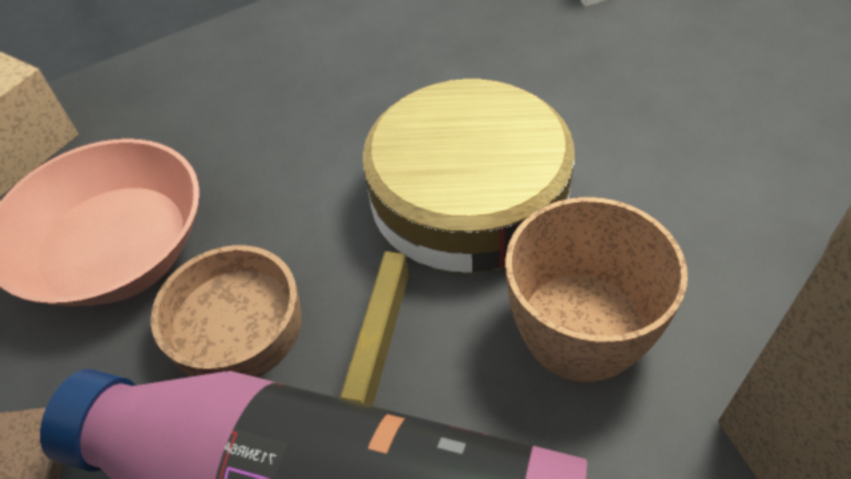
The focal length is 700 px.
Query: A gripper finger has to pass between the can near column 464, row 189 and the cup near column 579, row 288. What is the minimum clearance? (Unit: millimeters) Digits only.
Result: 7
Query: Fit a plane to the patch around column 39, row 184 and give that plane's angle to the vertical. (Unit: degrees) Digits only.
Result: 26
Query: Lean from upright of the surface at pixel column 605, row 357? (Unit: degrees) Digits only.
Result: 6
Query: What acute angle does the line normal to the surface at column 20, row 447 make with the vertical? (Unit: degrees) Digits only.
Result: 0
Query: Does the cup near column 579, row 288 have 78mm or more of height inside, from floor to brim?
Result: Nope
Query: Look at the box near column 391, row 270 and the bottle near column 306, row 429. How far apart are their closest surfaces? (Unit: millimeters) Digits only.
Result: 7
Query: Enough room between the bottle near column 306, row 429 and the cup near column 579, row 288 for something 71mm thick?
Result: Nope
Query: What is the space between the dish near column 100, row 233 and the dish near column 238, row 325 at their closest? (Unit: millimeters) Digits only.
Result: 5
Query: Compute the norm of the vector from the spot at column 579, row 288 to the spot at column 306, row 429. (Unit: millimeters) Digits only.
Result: 123
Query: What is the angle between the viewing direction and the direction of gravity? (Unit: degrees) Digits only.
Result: 38
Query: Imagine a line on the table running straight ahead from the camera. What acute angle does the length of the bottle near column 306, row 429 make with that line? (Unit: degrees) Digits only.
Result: 69
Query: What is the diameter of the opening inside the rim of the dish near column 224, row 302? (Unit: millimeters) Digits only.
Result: 49
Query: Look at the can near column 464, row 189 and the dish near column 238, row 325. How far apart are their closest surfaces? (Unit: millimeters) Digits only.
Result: 42
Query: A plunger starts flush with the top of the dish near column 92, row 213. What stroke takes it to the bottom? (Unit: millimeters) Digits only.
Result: 18
